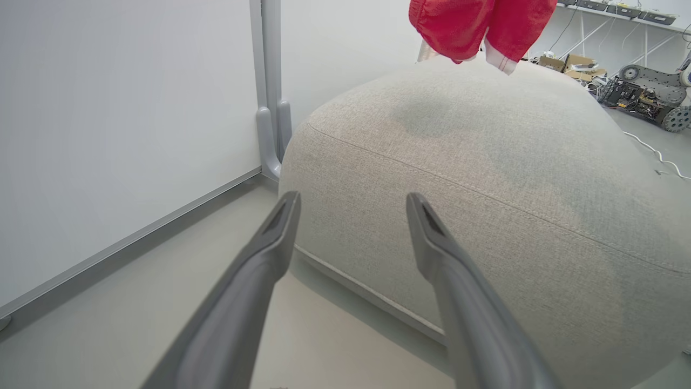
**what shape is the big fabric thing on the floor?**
rounded and bulky

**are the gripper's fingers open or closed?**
open, with nothing between them

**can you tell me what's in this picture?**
a gripper with two grey fingers points at a big beige-grey fabric seat on a pale floor, with a white panel on the left, something red at the top and some machinery in the back right.

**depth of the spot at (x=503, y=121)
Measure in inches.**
The camera's distance to the spot at (x=503, y=121) comes out to 14.9 inches.

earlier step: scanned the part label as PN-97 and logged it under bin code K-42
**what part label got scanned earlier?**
the part label scanned earlier was PN-97.

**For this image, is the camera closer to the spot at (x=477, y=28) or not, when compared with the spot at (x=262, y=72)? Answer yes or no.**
yes

